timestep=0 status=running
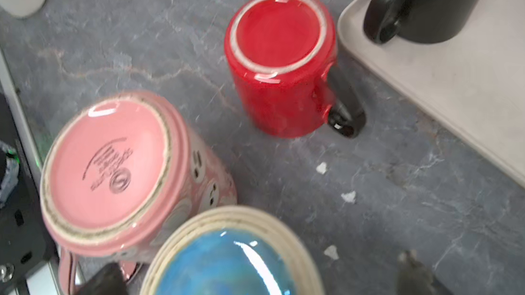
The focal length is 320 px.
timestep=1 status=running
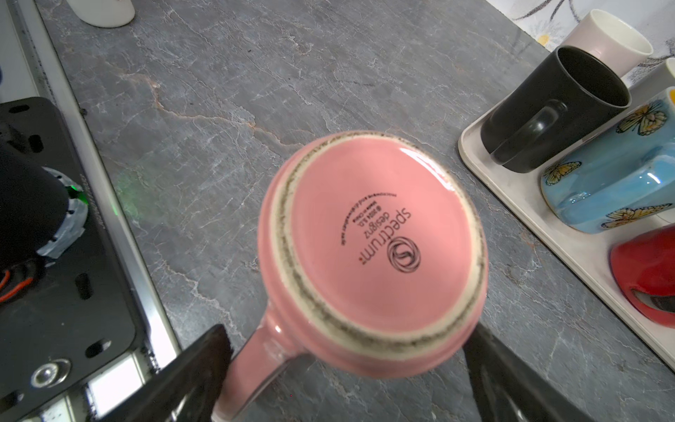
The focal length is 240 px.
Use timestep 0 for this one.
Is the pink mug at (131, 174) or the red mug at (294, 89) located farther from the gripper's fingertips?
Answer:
red mug
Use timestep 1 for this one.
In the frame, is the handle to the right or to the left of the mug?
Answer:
right
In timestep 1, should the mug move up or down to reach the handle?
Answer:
up
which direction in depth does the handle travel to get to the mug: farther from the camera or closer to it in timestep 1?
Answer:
closer
